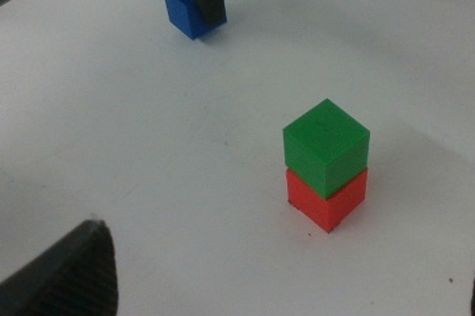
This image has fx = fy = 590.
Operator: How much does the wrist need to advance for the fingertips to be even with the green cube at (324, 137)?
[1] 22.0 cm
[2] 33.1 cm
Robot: [2]
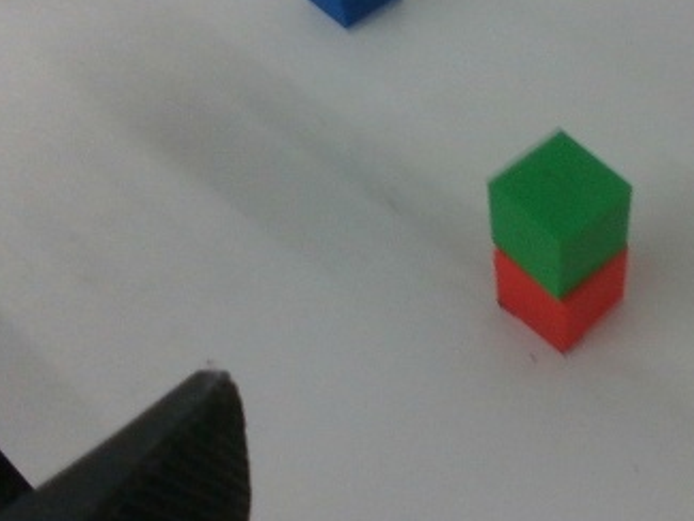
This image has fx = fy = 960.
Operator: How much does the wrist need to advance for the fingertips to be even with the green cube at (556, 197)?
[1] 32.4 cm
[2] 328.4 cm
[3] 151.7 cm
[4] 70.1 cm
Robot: [1]
